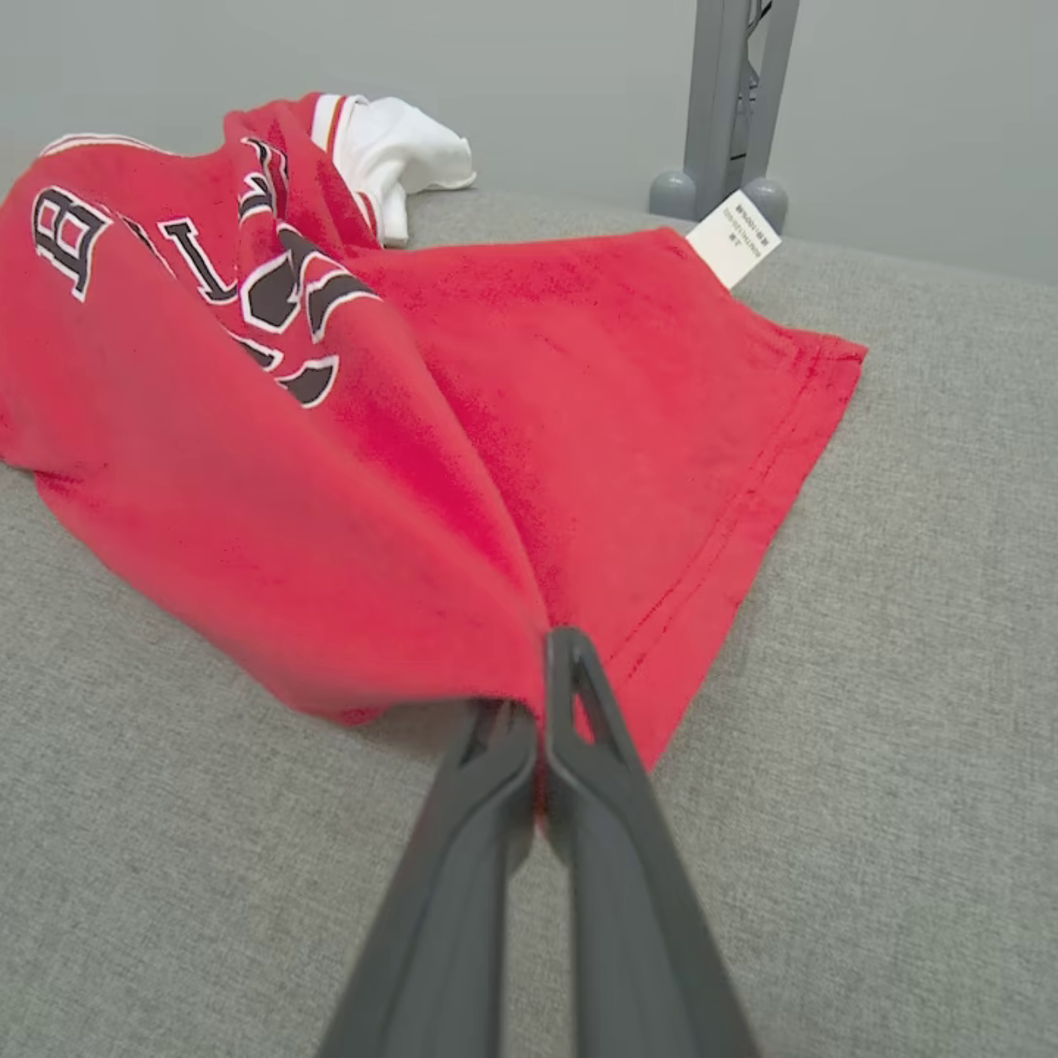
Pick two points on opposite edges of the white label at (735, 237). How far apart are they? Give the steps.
Physical size ≈ 2.8 cm
Endpoints: (707, 263), (761, 215)
Apparent size = √((761 − 707)² + (263 − 215)²) = 72 px
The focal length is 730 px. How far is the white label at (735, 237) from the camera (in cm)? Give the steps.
Distance from the camera = focal length × physical size ÷ apparent size = 730 × 2.8 ÷ 72 = 28.4 cm
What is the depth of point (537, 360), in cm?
23.6
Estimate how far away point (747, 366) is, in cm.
25.3
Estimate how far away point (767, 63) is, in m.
0.513
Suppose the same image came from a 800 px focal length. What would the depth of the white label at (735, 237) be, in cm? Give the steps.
Distance from the camera = focal length × physical size ÷ apparent size = 800 × 2.8 ÷ 72 = 31.1 cm
